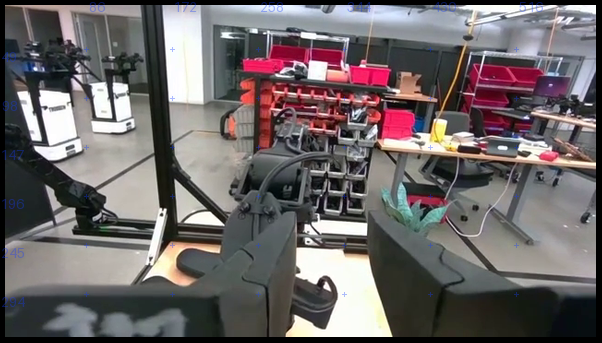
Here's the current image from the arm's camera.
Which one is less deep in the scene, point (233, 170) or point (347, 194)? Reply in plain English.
It looks like point (347, 194) is nearer.
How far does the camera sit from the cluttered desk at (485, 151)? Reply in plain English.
Looks like 2.30 meters.
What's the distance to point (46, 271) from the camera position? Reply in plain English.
The camera is 1.83 meters from point (46, 271).
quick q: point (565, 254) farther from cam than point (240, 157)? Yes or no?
no
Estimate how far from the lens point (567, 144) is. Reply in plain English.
Approximately 2.49 meters.
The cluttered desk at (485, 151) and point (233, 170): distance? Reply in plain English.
2.57 meters
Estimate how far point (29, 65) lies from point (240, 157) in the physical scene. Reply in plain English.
They're about 2.73 meters apart.
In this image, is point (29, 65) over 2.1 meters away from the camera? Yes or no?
yes
